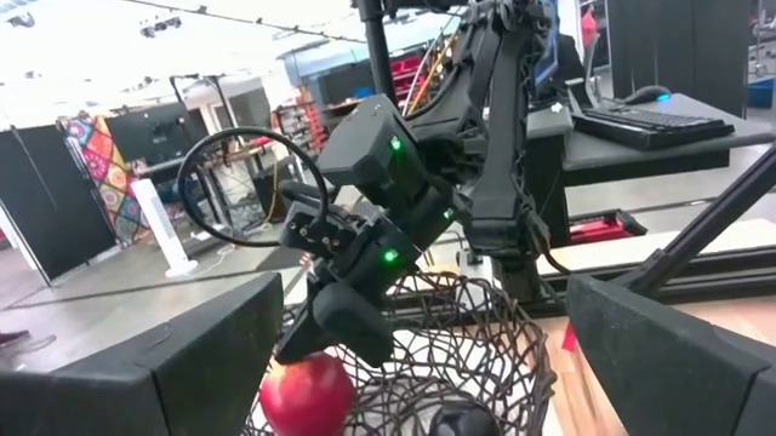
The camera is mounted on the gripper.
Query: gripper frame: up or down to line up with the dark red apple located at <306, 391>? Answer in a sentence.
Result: In the gripper's frame, pointing straight at the dark red apple located at <306, 391> requires the gripper to move down.
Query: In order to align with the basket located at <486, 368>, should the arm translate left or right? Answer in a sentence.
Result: Measured against the claw, the basket located at <486, 368> lies right.
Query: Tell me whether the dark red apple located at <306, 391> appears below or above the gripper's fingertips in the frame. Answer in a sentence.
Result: The dark red apple located at <306, 391> appears below the gripper's fingertips in the frame.
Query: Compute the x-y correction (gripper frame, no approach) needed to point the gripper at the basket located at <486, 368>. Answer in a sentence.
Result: The in-plane displacement from the gripper axis to the basket located at <486, 368> amounts to 0.081 meters to the right and 0.207 meters down.
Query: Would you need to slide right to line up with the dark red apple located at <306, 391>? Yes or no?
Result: no
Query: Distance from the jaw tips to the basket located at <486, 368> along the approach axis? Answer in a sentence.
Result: Measured along the approach axis, the fingertips are short of the basket located at <486, 368> by 0.210 meters.
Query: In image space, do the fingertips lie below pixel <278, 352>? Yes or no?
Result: No.
